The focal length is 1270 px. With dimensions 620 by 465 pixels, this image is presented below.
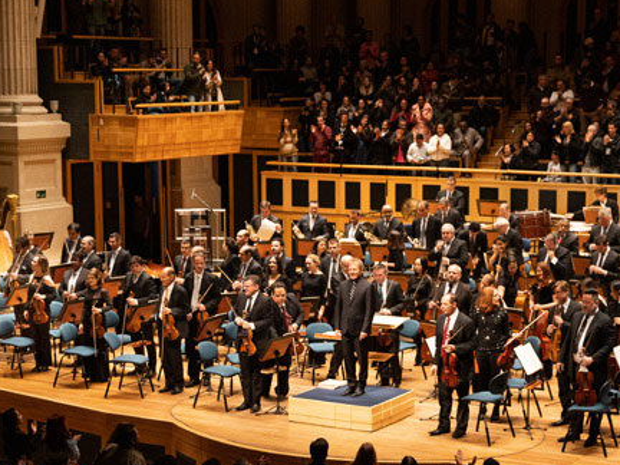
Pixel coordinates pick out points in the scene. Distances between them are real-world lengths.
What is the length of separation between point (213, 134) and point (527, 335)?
34.7ft

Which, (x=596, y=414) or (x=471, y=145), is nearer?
(x=596, y=414)

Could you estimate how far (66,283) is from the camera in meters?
17.6

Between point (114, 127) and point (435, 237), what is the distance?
256 inches

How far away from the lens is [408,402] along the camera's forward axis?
14879 mm

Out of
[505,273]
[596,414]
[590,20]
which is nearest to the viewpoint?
[596,414]

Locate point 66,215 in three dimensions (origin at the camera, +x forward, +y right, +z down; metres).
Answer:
(23.47, -4.40, -0.29)

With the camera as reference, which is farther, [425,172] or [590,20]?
[590,20]

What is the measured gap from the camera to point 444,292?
15.8m

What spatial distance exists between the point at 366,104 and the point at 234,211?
175 inches

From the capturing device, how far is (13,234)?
2237 cm

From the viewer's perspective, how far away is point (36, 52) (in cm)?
2339

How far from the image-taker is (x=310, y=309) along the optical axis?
55.1ft

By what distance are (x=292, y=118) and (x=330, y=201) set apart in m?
3.10

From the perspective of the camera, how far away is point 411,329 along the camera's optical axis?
15.9 m

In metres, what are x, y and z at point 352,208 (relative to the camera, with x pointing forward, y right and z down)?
(24.35, 0.81, -0.45)

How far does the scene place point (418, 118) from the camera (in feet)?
78.0

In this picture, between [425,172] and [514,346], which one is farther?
[425,172]

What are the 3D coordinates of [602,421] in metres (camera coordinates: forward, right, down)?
(14.32, 3.35, 2.17)

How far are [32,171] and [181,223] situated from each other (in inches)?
173

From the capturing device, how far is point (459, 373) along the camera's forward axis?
13.9m

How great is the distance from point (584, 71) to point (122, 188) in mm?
9478

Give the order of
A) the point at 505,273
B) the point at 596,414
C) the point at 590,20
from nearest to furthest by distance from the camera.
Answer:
the point at 596,414 → the point at 505,273 → the point at 590,20
